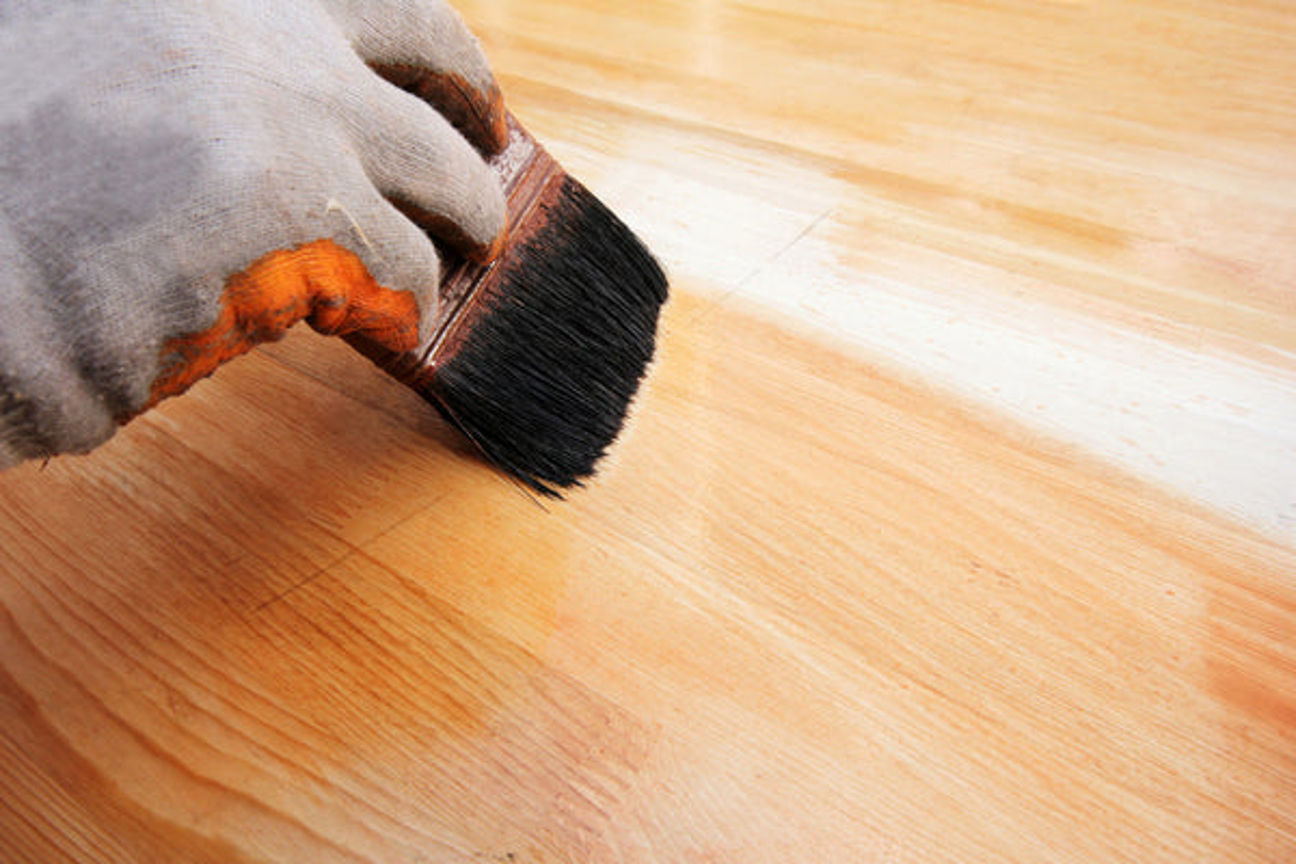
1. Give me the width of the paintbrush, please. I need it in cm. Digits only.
8.3
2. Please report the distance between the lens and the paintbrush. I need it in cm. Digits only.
30.4
